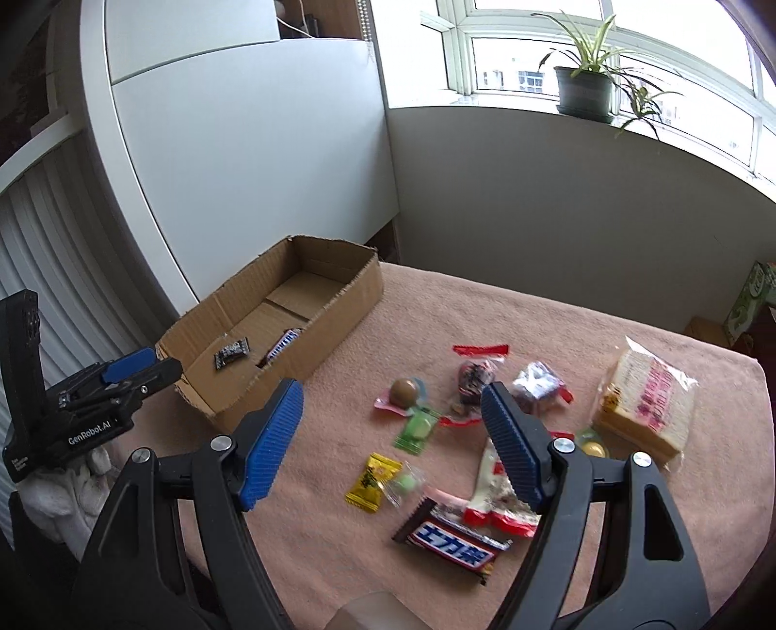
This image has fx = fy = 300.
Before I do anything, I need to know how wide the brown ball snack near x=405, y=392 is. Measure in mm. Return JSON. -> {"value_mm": 25}
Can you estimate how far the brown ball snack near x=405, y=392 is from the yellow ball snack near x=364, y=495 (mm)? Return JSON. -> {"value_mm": 95}
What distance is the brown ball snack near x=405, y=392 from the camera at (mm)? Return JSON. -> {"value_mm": 251}
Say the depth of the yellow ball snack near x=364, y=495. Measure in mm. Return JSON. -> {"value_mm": 193}
